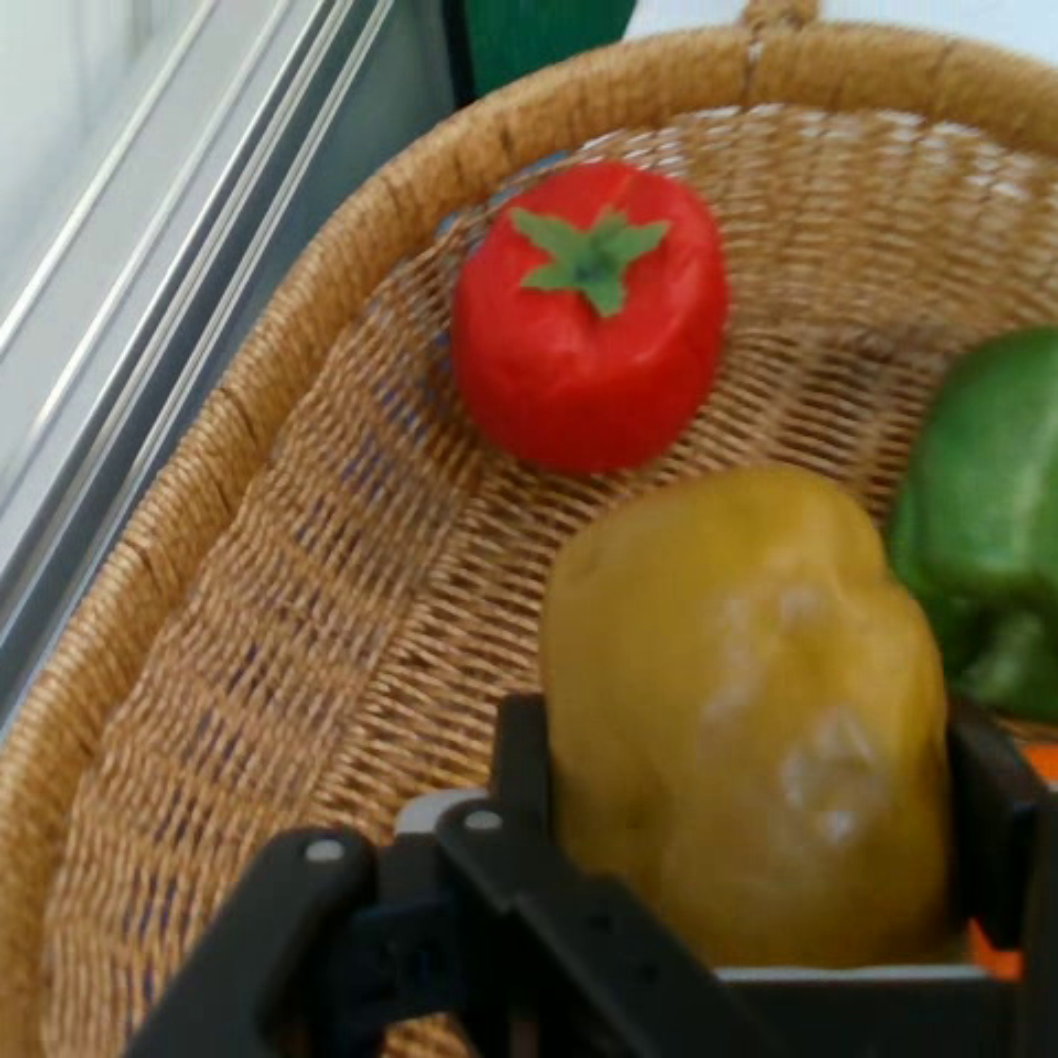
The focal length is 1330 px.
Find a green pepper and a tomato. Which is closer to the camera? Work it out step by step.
Green pepper: pixel (1054, 521), depth ~ 28.0 cm
Tomato: pixel (587, 314), depth ~ 31.6 cm
Depths: 28.0 < 31.6
Closer to the camera: green pepper
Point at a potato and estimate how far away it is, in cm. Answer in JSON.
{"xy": [750, 706], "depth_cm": 14.9}
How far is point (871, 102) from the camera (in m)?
0.352
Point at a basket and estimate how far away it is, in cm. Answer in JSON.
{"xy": [199, 662], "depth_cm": 32.0}
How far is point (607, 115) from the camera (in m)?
0.354
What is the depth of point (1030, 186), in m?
0.349
